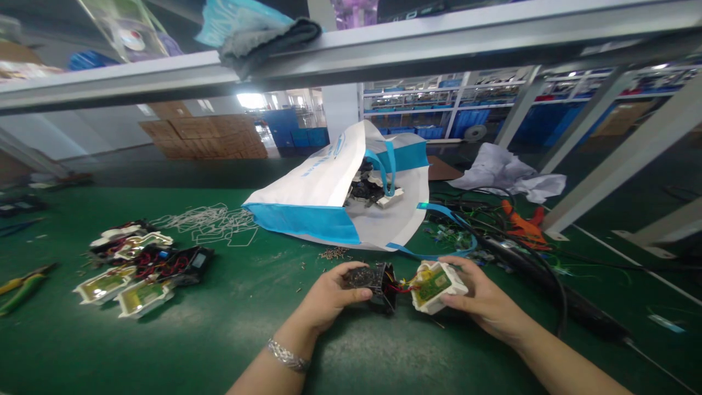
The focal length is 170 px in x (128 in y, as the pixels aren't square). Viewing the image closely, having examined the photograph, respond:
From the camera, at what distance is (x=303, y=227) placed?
1.217 ft

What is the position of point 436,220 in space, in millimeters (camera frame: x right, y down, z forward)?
(244, 78, 456)

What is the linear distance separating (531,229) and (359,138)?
47.6cm

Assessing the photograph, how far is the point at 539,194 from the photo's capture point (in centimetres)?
53.2

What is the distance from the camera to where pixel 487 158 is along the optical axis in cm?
58.9

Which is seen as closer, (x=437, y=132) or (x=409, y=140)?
(x=409, y=140)

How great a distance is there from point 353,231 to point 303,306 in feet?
0.47

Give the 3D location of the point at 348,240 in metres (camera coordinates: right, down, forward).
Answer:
(0.010, 0.097, 0.294)

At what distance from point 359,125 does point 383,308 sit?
16.52 inches

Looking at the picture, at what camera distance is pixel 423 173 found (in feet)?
1.62

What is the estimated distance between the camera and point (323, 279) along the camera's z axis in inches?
10.06

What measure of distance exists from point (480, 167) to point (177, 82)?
0.83 m

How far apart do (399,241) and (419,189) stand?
0.21 m

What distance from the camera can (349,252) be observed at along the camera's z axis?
40.4 cm

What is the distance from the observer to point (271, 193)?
42.9cm

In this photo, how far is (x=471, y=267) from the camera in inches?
9.74

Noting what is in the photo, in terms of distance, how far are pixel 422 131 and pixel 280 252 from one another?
17.708 ft

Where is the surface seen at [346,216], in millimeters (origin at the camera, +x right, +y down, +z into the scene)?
(6, 38, 269)

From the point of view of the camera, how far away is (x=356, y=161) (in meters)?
0.31
